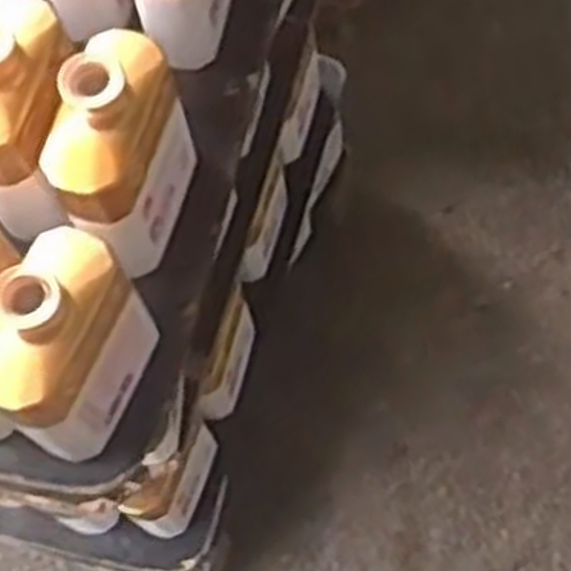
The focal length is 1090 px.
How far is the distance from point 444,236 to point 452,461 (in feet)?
1.10

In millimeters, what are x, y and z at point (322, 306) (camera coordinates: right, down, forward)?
(50, 29, 1485)

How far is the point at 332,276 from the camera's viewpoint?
4.918ft

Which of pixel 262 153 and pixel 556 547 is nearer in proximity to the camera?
pixel 262 153

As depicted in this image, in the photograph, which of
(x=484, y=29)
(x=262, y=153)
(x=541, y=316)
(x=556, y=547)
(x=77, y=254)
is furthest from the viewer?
(x=484, y=29)

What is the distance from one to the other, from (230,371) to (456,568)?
0.48m

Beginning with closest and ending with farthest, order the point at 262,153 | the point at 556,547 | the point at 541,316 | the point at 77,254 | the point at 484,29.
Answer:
1. the point at 77,254
2. the point at 262,153
3. the point at 556,547
4. the point at 541,316
5. the point at 484,29

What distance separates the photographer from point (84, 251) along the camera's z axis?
0.67 metres

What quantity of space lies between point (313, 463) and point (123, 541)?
0.37 metres

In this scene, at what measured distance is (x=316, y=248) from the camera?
1.51 metres

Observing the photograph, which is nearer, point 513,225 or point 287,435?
point 287,435

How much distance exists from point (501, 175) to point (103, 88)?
3.316ft

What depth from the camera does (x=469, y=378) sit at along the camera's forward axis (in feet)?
4.83

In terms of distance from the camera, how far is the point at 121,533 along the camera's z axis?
113.0 centimetres

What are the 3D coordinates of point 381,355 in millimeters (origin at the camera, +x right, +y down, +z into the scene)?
(132, 96, 1481)

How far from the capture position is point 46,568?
143.0 centimetres

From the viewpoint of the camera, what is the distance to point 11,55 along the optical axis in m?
0.70

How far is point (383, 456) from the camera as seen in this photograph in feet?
4.71

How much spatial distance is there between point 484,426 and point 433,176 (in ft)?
1.24

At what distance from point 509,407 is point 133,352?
2.705 ft

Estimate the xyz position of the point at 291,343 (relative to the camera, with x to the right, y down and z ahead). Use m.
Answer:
(0.008, 0.079, 1.468)

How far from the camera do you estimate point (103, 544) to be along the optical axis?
1116 millimetres

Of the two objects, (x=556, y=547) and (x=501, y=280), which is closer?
(x=556, y=547)
